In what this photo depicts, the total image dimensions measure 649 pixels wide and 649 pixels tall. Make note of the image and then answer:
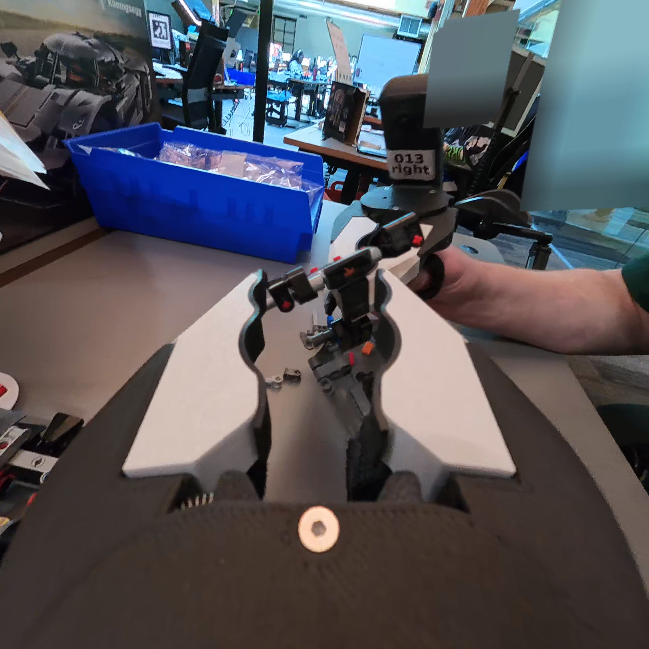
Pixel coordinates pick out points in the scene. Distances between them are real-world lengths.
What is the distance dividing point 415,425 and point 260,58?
1.621 meters

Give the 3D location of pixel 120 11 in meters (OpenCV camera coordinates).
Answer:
(-0.268, -0.412, 0.395)

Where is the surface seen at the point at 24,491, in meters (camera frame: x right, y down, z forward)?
(-0.164, 0.090, 0.180)

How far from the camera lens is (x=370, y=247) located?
15.9 cm

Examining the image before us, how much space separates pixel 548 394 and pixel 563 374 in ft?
0.167

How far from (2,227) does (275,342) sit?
31.2 cm

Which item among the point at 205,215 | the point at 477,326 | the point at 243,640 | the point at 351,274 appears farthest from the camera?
the point at 205,215

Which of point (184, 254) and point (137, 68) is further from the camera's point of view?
point (137, 68)

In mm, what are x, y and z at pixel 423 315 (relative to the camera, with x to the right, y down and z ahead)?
(32, -3, 103)

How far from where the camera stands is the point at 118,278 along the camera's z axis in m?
0.339

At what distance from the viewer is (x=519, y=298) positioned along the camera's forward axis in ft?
1.131

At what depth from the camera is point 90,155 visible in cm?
35.0

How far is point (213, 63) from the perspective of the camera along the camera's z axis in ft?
6.596

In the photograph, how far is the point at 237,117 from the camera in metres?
3.867

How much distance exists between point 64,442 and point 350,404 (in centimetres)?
16.3

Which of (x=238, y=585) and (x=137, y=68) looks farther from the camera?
(x=137, y=68)

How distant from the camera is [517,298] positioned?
344mm

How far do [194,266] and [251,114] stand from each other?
4849mm

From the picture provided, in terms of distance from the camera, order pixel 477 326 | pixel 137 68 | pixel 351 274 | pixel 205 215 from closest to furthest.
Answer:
pixel 351 274
pixel 477 326
pixel 205 215
pixel 137 68

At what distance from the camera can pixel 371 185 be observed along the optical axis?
262.5cm

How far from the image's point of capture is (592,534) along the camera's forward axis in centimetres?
5.5

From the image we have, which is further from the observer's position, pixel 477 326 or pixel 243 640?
pixel 477 326

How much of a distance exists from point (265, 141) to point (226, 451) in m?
4.708
